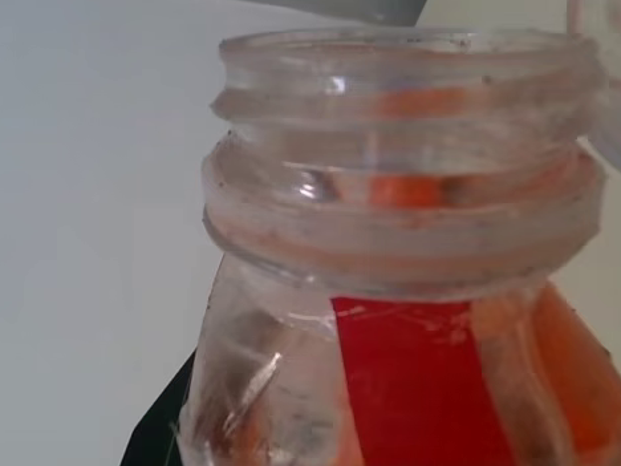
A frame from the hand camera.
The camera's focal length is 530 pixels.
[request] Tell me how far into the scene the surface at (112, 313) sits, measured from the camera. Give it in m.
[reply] Roughly 0.517 meters from the viewpoint.
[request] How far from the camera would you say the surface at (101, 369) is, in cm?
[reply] The surface at (101, 369) sits about 49.6 centimeters away.
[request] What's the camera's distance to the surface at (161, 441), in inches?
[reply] It's roughly 2.5 inches from the lens.
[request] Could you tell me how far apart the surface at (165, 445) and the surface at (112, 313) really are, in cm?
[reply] The distance is about 49.1 centimeters.
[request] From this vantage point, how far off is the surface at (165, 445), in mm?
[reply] Depth: 63 millimeters.
